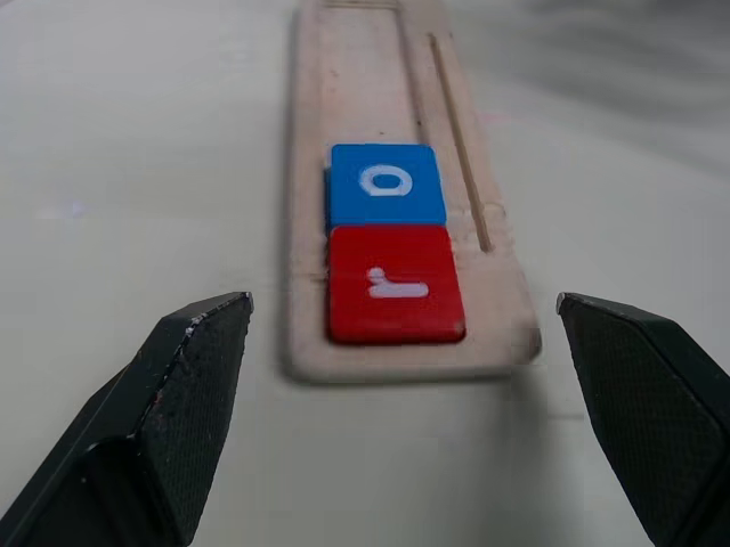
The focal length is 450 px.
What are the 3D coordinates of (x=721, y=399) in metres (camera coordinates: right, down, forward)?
(0.048, 0.017, 0.060)

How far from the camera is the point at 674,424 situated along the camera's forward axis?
64 millimetres

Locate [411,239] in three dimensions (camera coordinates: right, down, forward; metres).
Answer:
(0.012, -0.009, 0.112)

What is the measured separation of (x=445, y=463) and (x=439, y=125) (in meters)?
0.104

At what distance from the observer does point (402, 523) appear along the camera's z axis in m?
0.084

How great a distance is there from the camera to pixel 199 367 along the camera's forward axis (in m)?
0.073

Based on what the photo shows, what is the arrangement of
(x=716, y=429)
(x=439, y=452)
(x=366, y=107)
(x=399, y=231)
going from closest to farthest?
(x=716, y=429)
(x=439, y=452)
(x=399, y=231)
(x=366, y=107)

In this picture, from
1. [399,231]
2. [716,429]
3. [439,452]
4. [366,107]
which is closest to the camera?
[716,429]

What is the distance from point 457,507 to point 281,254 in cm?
7.2

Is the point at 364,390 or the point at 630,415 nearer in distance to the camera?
the point at 630,415

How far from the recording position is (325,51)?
0.171m

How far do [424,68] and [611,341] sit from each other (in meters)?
0.126

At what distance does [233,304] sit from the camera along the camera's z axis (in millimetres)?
92

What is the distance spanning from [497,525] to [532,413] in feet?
0.080

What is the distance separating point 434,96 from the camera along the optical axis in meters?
0.157

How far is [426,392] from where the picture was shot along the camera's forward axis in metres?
0.099

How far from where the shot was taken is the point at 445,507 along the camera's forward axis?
8.7 centimetres

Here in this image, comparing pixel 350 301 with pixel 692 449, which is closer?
pixel 692 449

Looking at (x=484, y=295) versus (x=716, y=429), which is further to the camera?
(x=484, y=295)

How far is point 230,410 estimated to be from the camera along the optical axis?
88mm

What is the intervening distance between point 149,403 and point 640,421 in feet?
0.244

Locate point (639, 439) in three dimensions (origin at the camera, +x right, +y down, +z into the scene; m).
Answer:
(0.045, 0.027, 0.072)

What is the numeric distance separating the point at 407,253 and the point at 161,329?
5.9 cm
